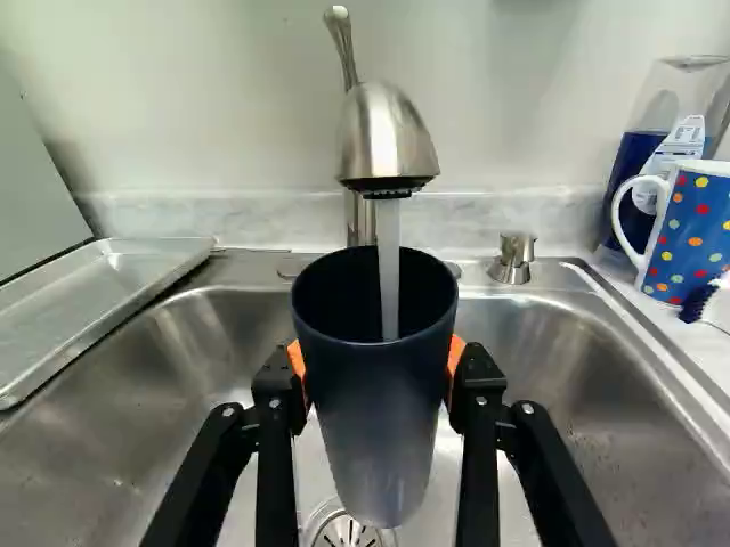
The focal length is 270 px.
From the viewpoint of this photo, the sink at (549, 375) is 33cm away.
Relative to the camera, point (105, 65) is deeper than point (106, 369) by 9cm.
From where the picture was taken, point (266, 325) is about 39cm away.
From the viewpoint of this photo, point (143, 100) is 40cm away.
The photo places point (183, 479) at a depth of 9cm.
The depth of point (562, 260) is 40cm.
